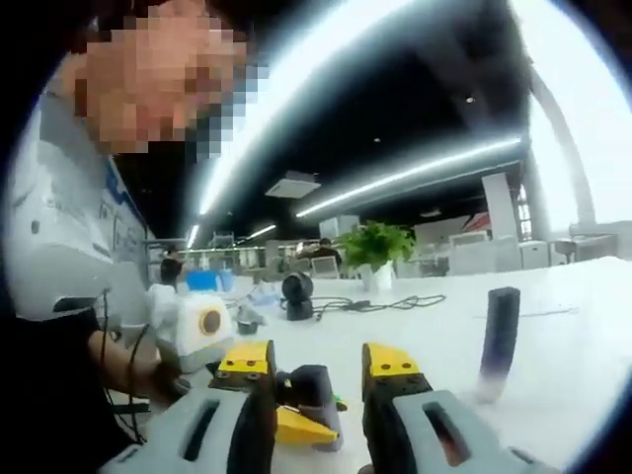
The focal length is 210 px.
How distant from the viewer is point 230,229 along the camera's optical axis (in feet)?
18.485

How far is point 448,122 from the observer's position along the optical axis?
240.9 centimetres

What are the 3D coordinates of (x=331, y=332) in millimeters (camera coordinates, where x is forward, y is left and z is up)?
(458, -11, -207)

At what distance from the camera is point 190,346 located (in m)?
0.130

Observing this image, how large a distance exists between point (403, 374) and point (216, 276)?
163.2 cm

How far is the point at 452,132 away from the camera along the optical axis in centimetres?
262.7

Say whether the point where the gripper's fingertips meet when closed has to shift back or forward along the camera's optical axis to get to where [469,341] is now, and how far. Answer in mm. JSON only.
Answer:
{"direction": "forward", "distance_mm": 143}

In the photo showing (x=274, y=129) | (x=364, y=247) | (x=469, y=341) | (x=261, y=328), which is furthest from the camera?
(x=274, y=129)

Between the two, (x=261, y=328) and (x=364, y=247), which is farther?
(x=364, y=247)

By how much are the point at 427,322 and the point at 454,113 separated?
10.290ft

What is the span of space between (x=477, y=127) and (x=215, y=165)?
4.483 m

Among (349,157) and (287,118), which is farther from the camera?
(349,157)

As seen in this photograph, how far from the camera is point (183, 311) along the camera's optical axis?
133mm

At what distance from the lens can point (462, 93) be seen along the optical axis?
1.739m

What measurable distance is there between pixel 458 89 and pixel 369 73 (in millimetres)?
1179

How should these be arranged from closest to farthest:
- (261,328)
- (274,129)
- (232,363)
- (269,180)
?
1. (232,363)
2. (261,328)
3. (274,129)
4. (269,180)

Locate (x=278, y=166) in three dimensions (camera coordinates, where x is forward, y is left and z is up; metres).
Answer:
(3.669, 0.888, 1.432)

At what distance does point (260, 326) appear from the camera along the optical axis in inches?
21.02

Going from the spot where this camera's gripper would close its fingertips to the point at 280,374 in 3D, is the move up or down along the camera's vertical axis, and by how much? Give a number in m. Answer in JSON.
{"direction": "down", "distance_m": 0.066}

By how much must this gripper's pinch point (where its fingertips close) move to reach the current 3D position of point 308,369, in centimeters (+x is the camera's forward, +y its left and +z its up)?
(0.1, 2.4, -3.4)

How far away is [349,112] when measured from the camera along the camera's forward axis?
239.0 cm

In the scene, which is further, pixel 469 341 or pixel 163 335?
pixel 469 341

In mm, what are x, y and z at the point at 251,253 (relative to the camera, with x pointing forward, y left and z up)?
(5606, 2100, -284)

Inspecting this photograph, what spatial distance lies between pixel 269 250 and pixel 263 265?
1.459ft

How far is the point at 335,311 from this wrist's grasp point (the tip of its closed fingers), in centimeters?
55.1

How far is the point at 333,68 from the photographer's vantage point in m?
1.653

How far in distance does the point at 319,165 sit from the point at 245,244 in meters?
3.216
